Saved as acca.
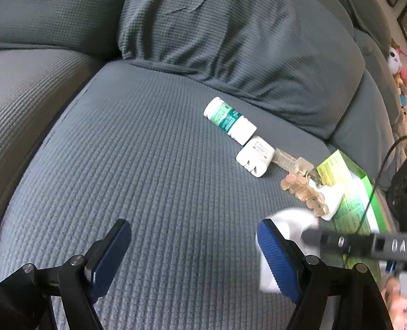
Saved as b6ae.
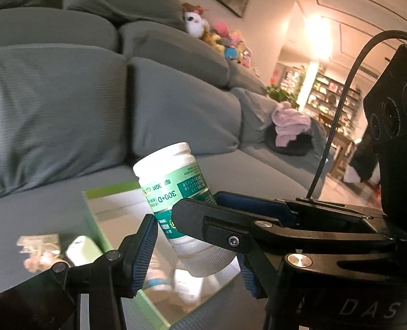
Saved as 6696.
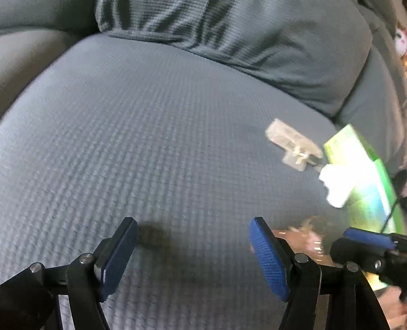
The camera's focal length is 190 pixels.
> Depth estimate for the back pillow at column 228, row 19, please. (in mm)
279
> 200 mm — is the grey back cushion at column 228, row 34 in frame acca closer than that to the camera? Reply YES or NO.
NO
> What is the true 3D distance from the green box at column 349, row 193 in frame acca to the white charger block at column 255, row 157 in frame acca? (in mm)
215
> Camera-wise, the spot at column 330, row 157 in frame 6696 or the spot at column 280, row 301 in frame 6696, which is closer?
spot at column 280, row 301 in frame 6696
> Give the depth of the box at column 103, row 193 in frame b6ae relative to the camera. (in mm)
338
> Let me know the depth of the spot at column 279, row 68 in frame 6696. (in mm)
350
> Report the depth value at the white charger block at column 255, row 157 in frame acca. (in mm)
263
